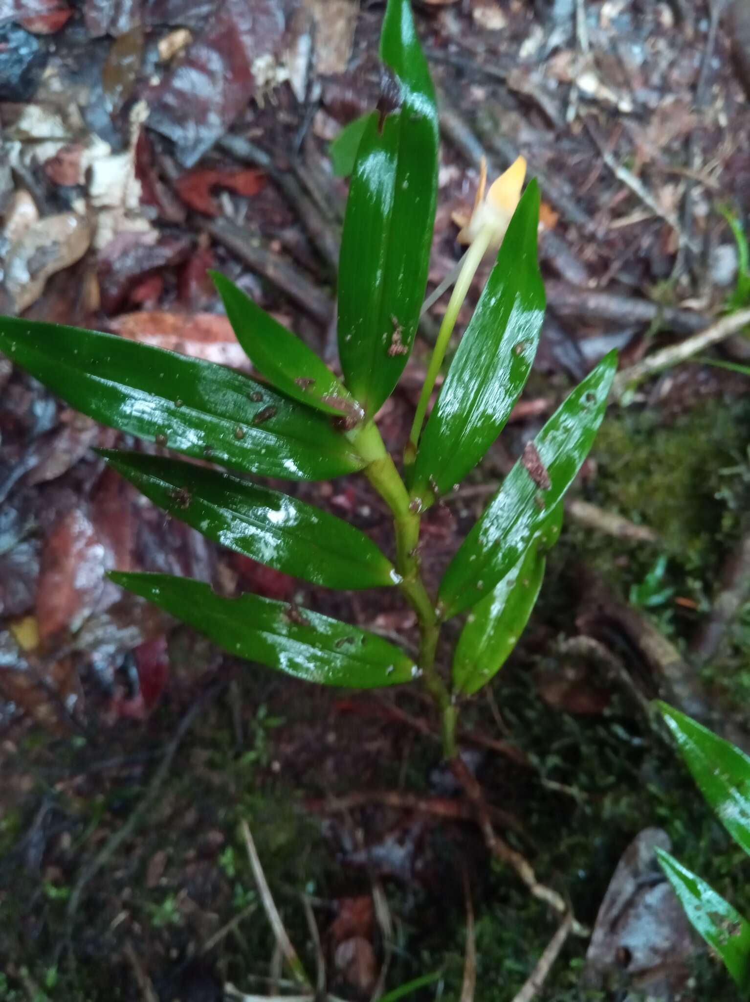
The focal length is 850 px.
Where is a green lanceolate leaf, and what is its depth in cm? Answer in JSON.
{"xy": [488, 362], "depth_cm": 18.4}
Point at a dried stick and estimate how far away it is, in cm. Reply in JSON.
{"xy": [141, 806], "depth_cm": 27.2}
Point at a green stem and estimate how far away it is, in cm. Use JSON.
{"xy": [409, 571], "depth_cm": 19.7}
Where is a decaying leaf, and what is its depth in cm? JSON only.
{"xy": [184, 335], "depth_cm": 29.6}
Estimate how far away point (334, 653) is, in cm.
20.7
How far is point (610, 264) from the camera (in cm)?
31.7
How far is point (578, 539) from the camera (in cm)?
29.3
